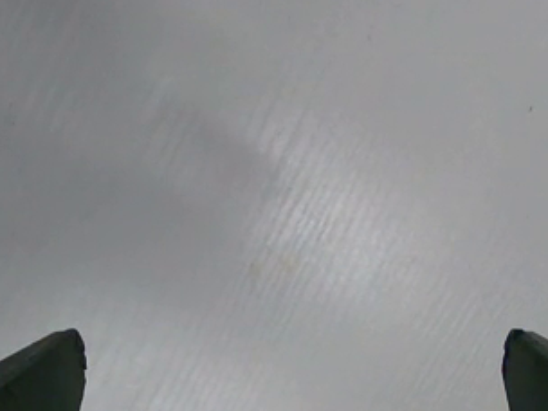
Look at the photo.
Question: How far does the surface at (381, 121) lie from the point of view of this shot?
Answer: Around 9.6 inches

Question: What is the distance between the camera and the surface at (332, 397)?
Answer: Around 10.2 inches

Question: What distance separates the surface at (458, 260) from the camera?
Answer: Around 10.3 inches

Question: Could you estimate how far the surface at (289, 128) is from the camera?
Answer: Around 9.3 inches

